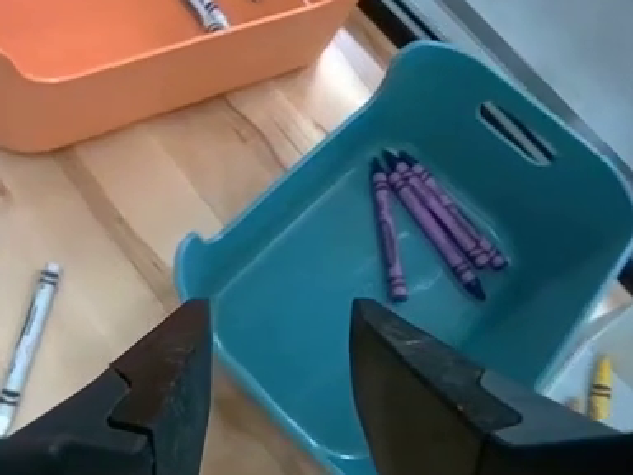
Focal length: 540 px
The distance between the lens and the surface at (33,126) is 25 centimeters.
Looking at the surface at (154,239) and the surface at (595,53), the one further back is the surface at (595,53).
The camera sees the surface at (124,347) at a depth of 26 centimeters.
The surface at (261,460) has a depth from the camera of 26 centimeters.
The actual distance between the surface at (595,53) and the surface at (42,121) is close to 187 centimeters.
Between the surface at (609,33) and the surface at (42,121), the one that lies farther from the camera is the surface at (609,33).
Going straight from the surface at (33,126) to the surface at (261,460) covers 20 centimeters.
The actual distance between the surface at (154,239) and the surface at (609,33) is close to 193 centimeters.
